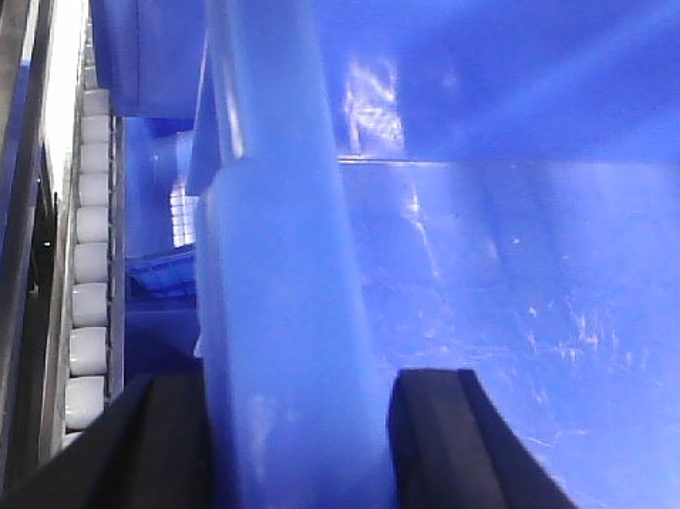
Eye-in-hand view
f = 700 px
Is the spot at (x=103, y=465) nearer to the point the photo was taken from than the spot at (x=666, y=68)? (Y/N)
Y
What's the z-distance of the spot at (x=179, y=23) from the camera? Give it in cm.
about 48.5 centimeters
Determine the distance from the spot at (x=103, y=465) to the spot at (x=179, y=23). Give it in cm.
about 45.3 centimeters
